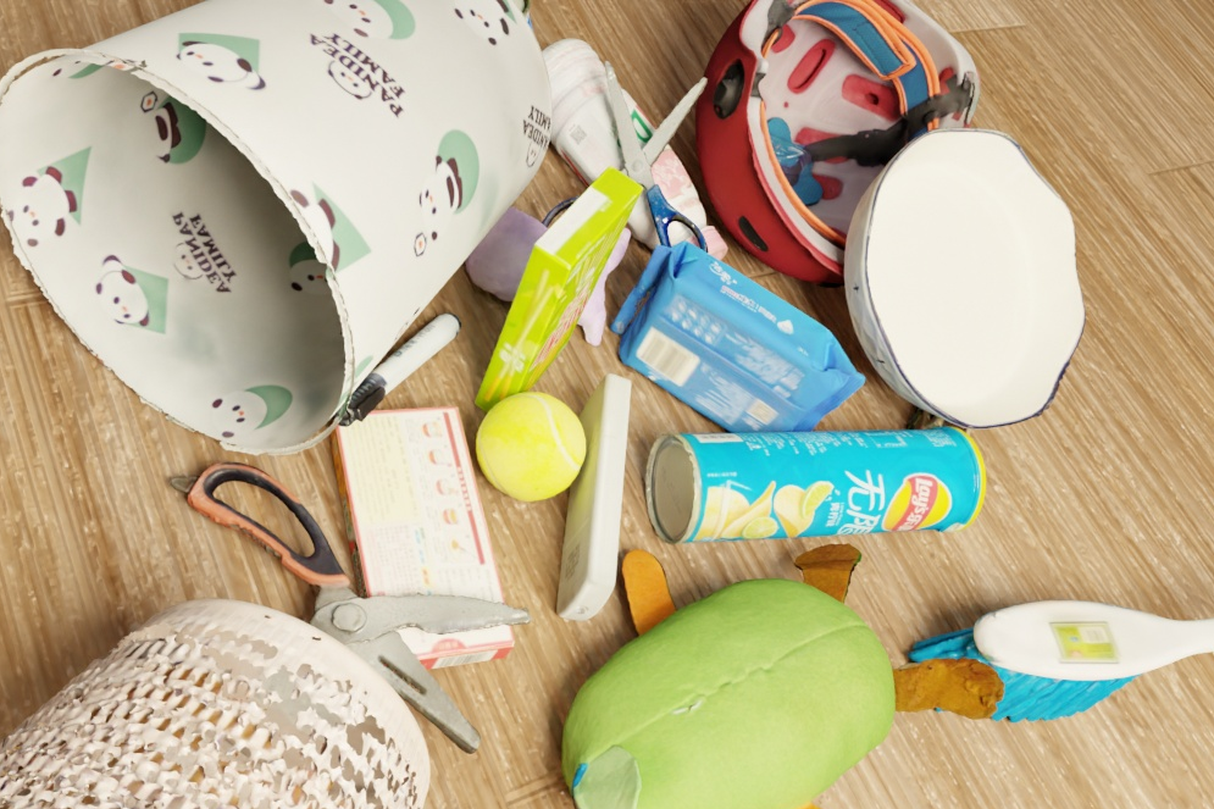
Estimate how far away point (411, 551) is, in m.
0.630
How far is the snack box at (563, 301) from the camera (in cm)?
67.3
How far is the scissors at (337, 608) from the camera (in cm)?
58.9
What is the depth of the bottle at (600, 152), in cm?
82.1
